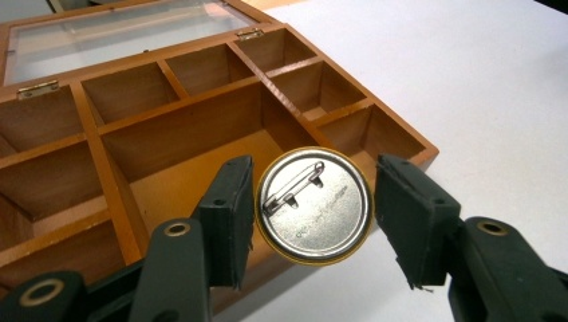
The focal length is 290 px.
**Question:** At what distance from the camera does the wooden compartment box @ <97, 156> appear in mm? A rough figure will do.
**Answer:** 175 mm, roughly.

